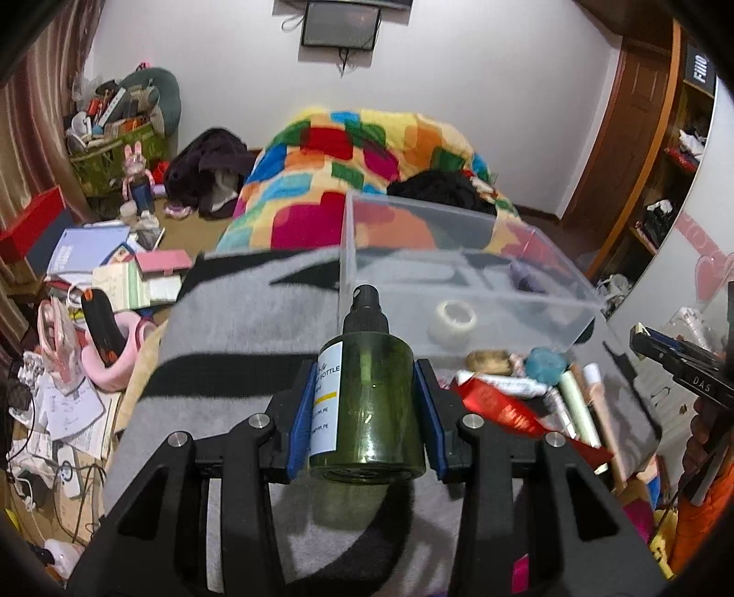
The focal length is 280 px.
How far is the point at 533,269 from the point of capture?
32.8cm

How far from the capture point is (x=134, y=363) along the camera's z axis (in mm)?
358

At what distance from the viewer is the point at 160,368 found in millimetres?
170

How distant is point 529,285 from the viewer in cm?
30.4

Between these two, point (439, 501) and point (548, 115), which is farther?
point (548, 115)

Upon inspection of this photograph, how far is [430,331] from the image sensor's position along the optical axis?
0.208m

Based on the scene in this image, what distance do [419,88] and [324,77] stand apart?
57.5 cm

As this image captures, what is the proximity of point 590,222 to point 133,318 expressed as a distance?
273.4cm

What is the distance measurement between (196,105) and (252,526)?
1930 millimetres

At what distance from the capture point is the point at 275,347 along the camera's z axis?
0.208 meters

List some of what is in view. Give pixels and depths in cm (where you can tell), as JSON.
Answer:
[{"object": "clear plastic box", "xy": [482, 294]}, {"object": "dark green spray bottle", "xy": [371, 403], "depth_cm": 8.7}, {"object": "grey blanket", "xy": [238, 331], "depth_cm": 21.1}, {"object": "floor", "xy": [200, 233], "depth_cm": 73.3}]

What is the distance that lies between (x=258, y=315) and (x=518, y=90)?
2.131 meters

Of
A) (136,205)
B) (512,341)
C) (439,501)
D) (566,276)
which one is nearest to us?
(439,501)

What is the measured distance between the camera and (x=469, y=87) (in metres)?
1.354

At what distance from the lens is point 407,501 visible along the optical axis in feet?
0.442

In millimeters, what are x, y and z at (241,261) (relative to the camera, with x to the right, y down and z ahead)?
(-139, -38, 288)

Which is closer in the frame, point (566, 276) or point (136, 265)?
point (566, 276)

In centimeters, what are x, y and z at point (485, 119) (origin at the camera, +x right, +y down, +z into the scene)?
(80.4, -120.5, 152.6)
